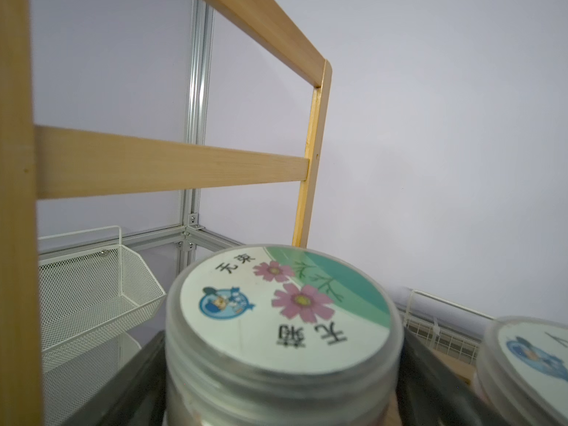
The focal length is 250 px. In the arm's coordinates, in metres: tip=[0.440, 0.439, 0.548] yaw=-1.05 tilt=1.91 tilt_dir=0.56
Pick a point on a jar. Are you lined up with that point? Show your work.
Jar: pixel (282, 302)
Where the gripper would land, going straight down: (280, 341)
Offset right in the image ~ -0.002 m
Offset up in the image ~ -0.011 m (measured in the arm's xy plane; from this camera angle, the point appears above the landing spot)
Image right, in the arm's axes = (cos(yaw), sin(yaw)) = (cos(-1.05), sin(-1.05)) = (0.498, -0.867)
Image up, in the arm's axes = (-sin(yaw), cos(yaw)) = (0.867, 0.498)
Move = offset right * image right + offset up * image up = -0.002 * (0.498, -0.867) + (-0.011) * (0.867, 0.498) = (-0.011, -0.004) m
Goal = tip + move = (0.440, 0.439) + (-0.011, -0.004) = (0.429, 0.435) m
Length of the move = sqrt((-0.011)**2 + (-0.004)**2) = 0.012 m
Lined up (within 0.02 m)? 0.012 < 0.02, so yes
